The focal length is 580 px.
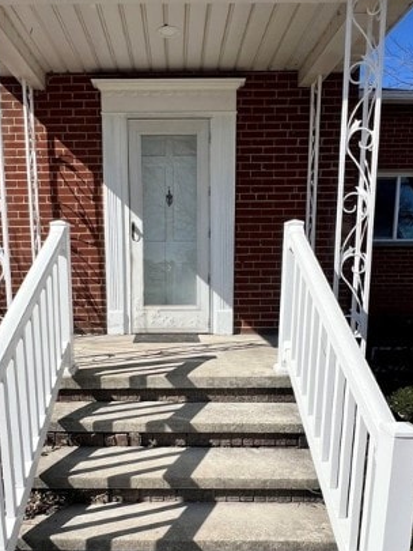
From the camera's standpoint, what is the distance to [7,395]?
2736mm

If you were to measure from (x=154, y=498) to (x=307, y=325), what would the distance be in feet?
4.56

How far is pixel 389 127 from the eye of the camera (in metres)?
7.36

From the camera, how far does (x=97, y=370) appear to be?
4.10m

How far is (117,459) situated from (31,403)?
66cm

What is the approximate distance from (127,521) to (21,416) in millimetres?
804

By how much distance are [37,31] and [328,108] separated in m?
2.72

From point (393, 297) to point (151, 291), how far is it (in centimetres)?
333

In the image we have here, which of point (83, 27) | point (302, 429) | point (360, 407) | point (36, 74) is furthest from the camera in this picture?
point (36, 74)

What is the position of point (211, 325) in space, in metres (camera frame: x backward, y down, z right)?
(-5.78, 0.51, 0.04)

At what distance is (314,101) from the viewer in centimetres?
562

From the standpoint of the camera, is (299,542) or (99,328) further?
(99,328)

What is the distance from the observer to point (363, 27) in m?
4.28

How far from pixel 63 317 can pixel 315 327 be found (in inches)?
68.4

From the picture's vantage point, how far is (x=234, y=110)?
567 cm

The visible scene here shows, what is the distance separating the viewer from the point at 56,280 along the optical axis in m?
3.95

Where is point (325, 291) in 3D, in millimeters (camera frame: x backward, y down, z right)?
(-3293, 101, 661)

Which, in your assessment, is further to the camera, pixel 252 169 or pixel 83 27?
pixel 252 169

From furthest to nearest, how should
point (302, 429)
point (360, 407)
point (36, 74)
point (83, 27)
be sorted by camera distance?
1. point (36, 74)
2. point (83, 27)
3. point (302, 429)
4. point (360, 407)

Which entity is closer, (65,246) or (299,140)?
(65,246)

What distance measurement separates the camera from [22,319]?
9.81ft

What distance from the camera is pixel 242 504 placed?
10.5 feet

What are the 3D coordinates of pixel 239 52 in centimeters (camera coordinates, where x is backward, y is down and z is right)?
(-517, -184, 27)
